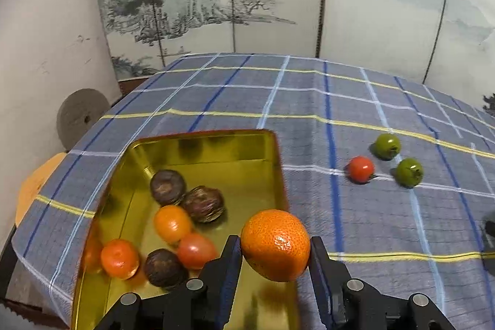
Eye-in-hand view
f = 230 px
Query: Ignore everything else; how wide is the large orange mandarin @ (273,238)? Use millimetres.
Result: 34
Query: Can you tell me whether the large orange mandarin @ (273,238) or the red cherry tomato @ (361,167) is closer to the camera?
Result: large orange mandarin
Query: Give the depth of the orange citrus fruit @ (119,256) relative to the camera. Use millimetres.
Result: 154
